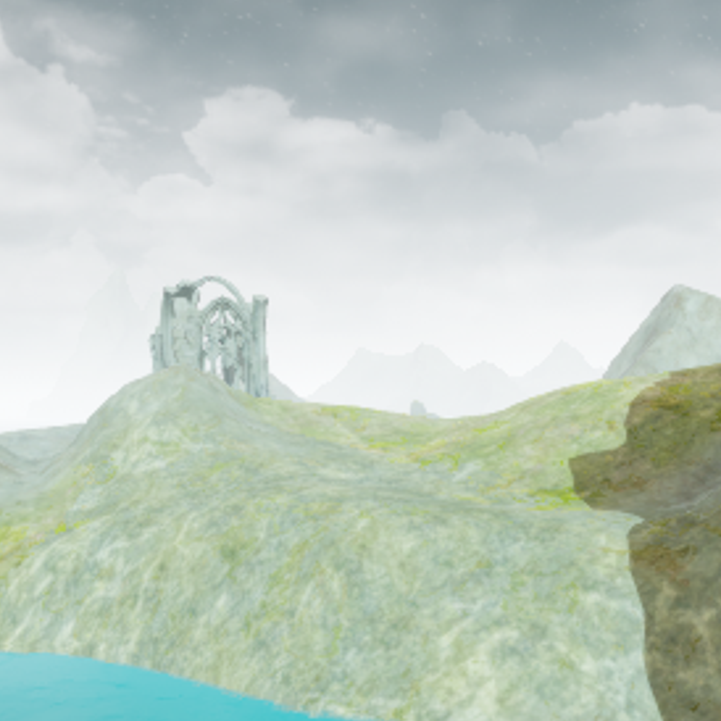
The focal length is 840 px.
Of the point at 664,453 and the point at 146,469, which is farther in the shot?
the point at 146,469

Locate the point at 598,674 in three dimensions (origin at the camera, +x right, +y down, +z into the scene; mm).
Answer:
(4769, 6373, 16244)

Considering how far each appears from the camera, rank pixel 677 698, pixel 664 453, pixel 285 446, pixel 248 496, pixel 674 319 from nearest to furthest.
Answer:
pixel 677 698 < pixel 248 496 < pixel 664 453 < pixel 285 446 < pixel 674 319

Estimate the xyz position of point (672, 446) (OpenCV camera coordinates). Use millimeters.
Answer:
(9893, 2875, 26484)

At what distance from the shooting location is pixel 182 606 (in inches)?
843

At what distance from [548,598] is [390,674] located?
3878mm

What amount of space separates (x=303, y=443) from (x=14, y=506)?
1031 centimetres

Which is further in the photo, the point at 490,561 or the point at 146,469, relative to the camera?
the point at 146,469

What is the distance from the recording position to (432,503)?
23.2 meters

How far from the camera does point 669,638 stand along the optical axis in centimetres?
1646

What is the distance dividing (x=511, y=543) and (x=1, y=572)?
1528 centimetres

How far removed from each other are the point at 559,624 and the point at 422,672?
3101 mm

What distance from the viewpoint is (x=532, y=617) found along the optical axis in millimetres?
17832

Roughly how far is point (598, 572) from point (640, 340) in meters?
55.9

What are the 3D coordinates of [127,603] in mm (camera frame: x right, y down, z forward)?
(-6319, 6728, 22312)

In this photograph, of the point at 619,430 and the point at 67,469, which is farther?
the point at 67,469

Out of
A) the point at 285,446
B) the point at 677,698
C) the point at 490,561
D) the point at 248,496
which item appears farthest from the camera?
the point at 285,446

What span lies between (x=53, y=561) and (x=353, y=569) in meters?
9.86

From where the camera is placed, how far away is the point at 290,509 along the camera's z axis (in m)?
22.8

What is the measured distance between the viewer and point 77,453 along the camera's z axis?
32.0 metres

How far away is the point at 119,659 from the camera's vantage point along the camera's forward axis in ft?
69.1

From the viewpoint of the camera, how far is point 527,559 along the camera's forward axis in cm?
1930

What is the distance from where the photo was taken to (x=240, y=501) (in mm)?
24039
